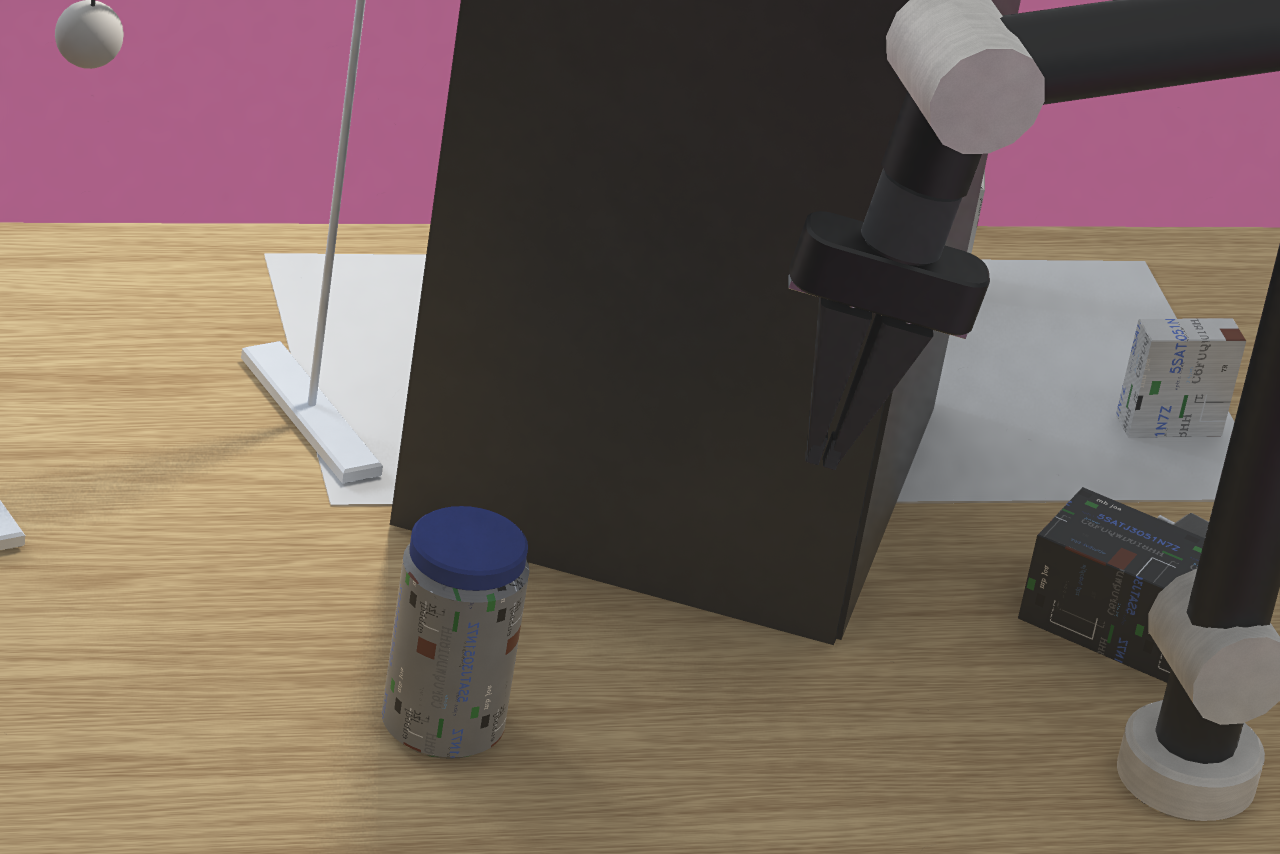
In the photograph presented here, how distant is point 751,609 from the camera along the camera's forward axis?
296.3cm

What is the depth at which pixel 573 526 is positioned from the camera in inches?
116.76

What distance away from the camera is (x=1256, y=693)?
2.81 metres

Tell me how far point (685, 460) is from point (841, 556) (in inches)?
4.69

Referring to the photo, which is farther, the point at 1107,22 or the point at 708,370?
the point at 708,370

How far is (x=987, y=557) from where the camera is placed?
3075 mm

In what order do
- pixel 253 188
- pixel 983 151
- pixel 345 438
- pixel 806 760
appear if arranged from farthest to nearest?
pixel 253 188 → pixel 345 438 → pixel 806 760 → pixel 983 151

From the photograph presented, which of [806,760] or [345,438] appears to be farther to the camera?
[345,438]

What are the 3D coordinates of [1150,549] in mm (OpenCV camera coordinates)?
(338, 81, 2985)

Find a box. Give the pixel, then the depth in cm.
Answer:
(1106, 578), 296.8 cm

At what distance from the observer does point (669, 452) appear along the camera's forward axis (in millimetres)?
2916

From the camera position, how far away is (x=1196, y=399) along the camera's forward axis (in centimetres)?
321.7

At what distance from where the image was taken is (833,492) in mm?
2900

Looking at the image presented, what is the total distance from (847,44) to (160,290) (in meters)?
0.68

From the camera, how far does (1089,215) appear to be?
17.594 feet

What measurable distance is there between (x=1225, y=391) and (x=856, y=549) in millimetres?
417

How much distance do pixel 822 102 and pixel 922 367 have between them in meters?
0.33

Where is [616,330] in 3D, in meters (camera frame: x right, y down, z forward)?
(-0.015, -0.062, 2.879)
